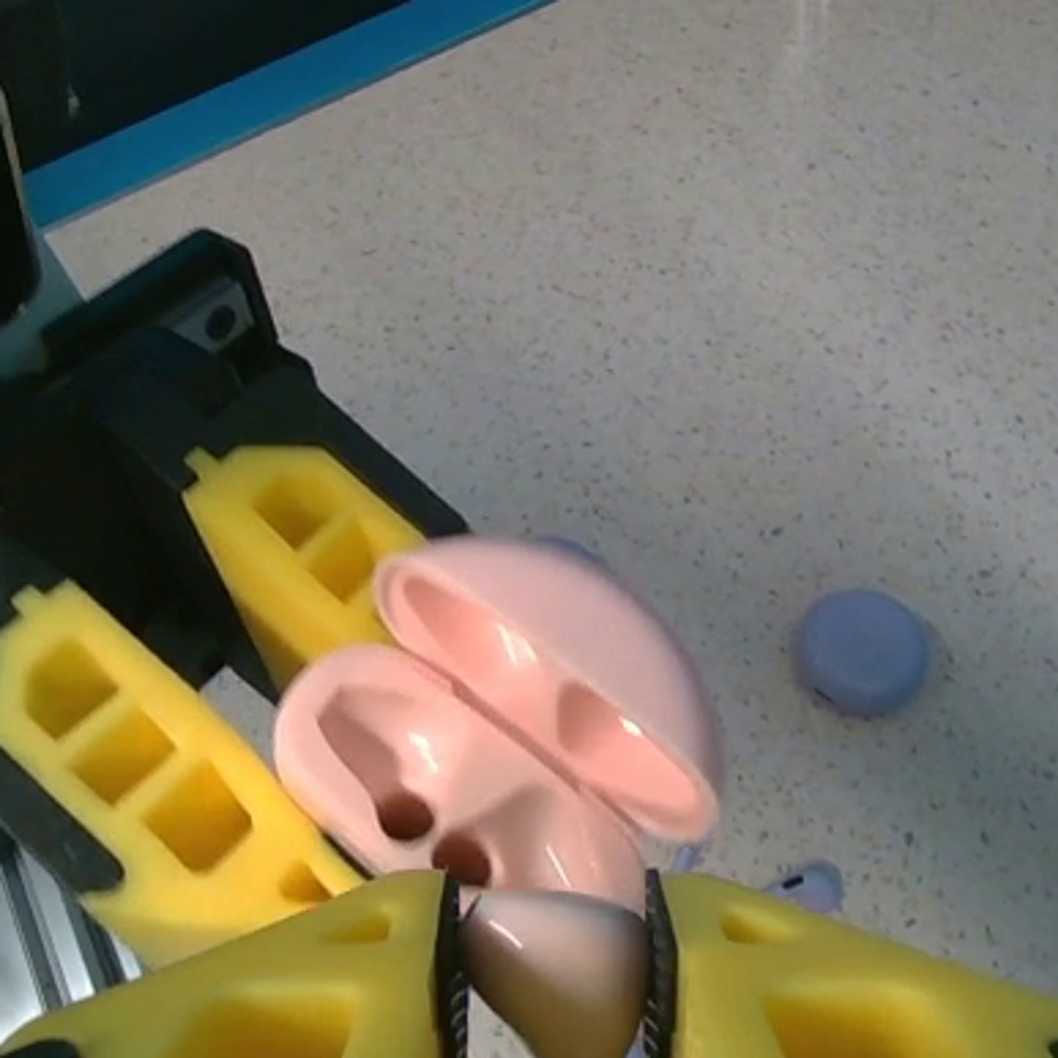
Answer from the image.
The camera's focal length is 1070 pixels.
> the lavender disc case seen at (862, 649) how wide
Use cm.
5.1
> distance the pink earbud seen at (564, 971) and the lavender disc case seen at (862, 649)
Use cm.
34.5
